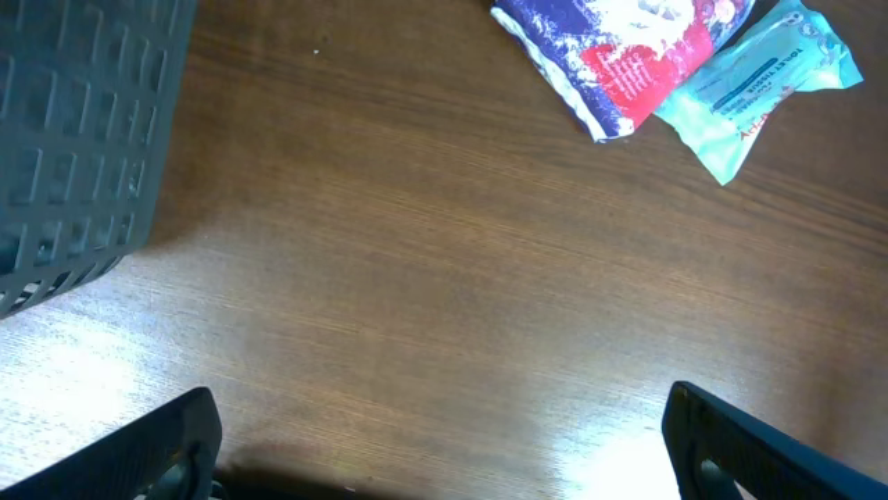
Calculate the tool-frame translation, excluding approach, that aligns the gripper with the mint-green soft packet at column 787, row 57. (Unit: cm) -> right 23.3 centimetres; up 5.7 centimetres
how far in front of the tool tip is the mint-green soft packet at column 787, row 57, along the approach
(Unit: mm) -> 261 millimetres
